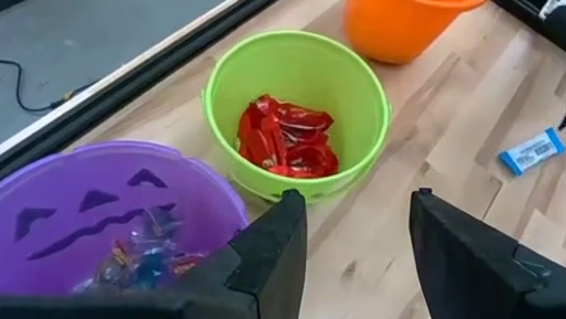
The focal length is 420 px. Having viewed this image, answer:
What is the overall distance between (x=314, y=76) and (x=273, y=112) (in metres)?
0.05

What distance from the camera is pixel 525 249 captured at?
0.07 meters

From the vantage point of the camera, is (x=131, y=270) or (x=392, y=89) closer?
(x=131, y=270)

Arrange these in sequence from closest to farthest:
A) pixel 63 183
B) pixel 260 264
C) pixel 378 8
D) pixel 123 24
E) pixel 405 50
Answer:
pixel 260 264 < pixel 63 183 < pixel 378 8 < pixel 405 50 < pixel 123 24

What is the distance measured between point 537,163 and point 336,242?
0.28m

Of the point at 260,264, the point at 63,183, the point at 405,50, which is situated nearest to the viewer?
the point at 260,264

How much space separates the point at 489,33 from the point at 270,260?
0.61 m

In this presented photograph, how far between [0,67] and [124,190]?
1.34 meters

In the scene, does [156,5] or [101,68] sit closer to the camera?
[101,68]

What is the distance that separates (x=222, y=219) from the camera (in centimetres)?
29.8

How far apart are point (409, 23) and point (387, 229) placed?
214mm

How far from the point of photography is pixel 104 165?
0.29 metres

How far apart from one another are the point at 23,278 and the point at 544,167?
0.53m

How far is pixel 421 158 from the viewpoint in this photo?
45.9cm

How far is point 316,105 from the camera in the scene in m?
0.42

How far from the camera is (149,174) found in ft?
1.00

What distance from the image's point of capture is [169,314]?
0.04 metres

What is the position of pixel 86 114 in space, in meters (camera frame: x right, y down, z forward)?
(-0.187, -0.044, 0.414)

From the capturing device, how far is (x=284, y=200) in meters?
0.10

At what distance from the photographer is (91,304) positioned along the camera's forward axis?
38mm

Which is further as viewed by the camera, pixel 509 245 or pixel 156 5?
pixel 156 5

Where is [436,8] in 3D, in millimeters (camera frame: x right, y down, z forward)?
(149, -146, 382)

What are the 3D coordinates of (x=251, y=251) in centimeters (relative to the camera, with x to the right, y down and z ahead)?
(-0.5, 1.6, 7.4)
